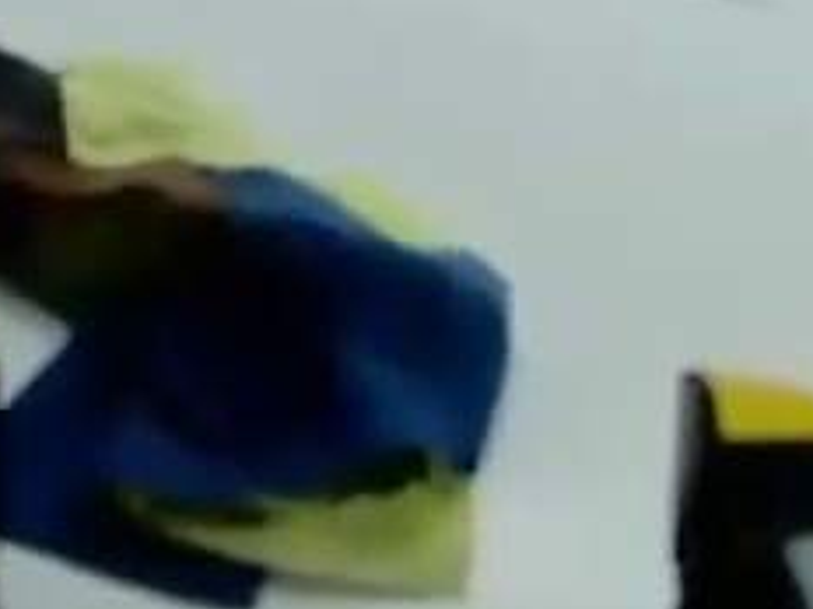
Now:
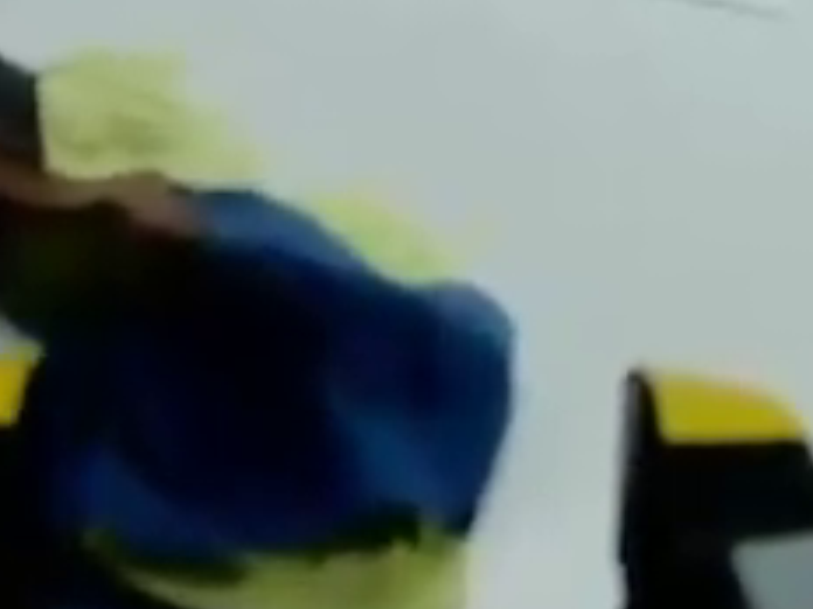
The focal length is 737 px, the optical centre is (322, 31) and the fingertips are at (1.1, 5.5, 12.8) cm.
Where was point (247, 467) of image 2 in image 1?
[270, 418]
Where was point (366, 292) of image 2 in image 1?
[380, 257]
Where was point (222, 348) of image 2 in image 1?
[246, 313]
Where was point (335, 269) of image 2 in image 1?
[351, 237]
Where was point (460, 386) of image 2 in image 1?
[465, 340]
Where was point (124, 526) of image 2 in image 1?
[155, 480]
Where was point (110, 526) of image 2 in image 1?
[141, 481]
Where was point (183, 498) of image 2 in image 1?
[212, 452]
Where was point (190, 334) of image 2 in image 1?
[216, 302]
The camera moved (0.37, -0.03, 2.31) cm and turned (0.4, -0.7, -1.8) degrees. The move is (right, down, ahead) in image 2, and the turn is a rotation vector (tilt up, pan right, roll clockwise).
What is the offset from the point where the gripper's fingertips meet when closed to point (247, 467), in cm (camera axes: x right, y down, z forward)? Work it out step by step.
Same point in image 1: (270, 418)
Lens distortion: too large to triangulate
Depth by eye ≈ 15.8 cm
Right of the camera ≈ -1.9 cm
Down from the camera ≈ 10.7 cm
Offset = (right, down, depth) - fingertips = (-1.9, 10.7, 15.8) - (1.1, 5.5, 12.8) = (-3.0, 5.2, 3.0) cm
Between the fingers? no
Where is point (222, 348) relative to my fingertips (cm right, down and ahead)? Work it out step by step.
Same point in image 1: (246, 313)
Lens distortion: too large to triangulate
Depth by eye ≈ 17.9 cm
Right of the camera ≈ -2.6 cm
Down from the camera ≈ 8.3 cm
Offset = (right, down, depth) - fingertips = (-2.6, 8.3, 17.9) - (1.1, 5.5, 12.8) = (-3.7, 2.8, 5.1) cm
Between the fingers? no
